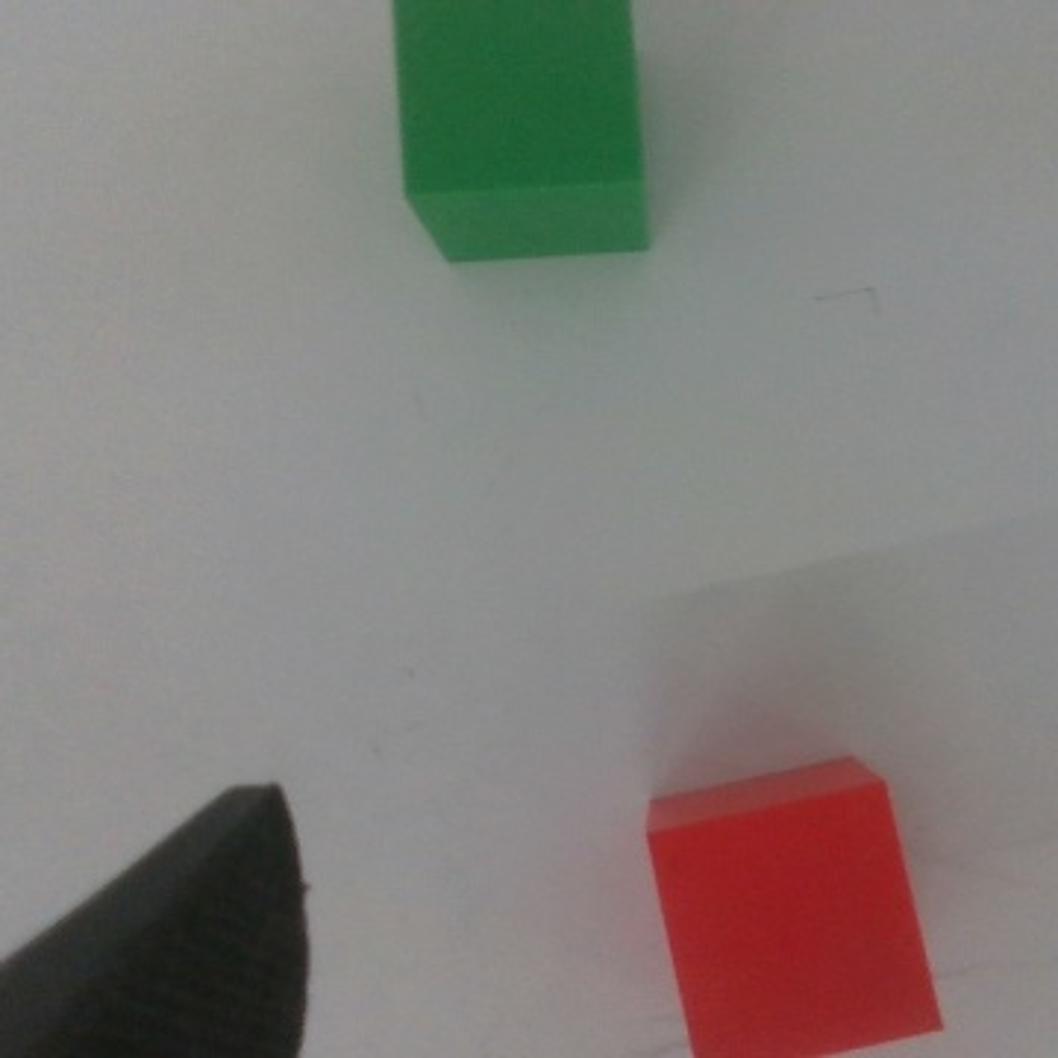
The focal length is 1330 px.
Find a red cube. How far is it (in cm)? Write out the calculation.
Position in the image: (792, 903)
Edges: (669, 943), (913, 888)
Size in pixels = √((913 - 669)² + (943 - 888)²) = 250 px
True size ≈ 4.6 cm
Depth = focal length · true size / size in pixels = 1330 · 4.6 / 250 = 24.5 cm
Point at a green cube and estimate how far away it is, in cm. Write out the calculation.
Position in the image: (512, 124)
Edges: (401, 133), (639, 119)
Size in pixels = √((639 - 401)² + (133 - 119)²) = 238 px
True size ≈ 4.5 cm
Depth = focal length · true size / size in pixels = 1330 · 4.5 / 238 = 25.1 cm
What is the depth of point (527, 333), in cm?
31.6
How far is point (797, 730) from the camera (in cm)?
31.4
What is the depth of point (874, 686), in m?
0.32
